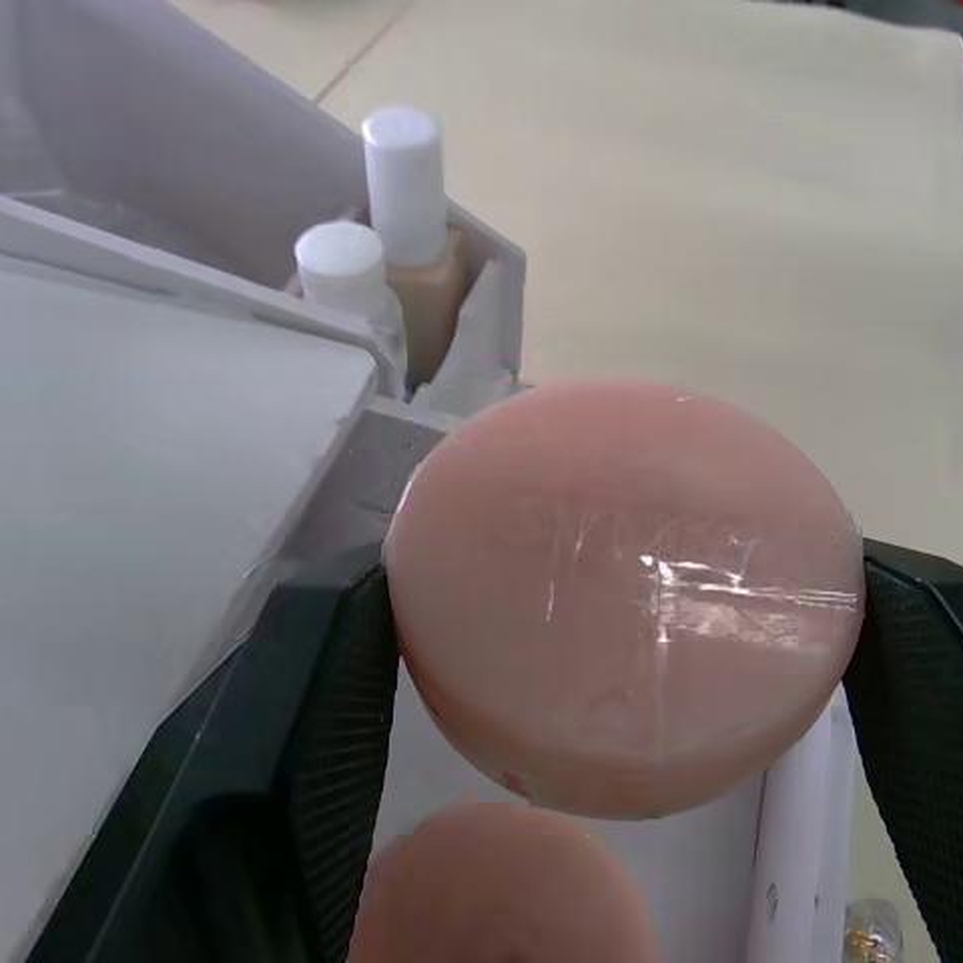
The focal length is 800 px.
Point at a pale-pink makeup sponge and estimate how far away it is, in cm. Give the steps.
Location: (626, 590)
Edges: (427, 708), (818, 470)
Size in pixels = √((818 − 427)² + (708 − 470)²) = 458 px
Real size ≈ 5.4 cm
Distance from the camera = focal length × real size ÷ size in pixels = 800 × 5.4 ÷ 458 = 9.4 cm
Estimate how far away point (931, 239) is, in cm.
42.4
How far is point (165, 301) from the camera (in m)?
0.179
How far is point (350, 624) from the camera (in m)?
0.078
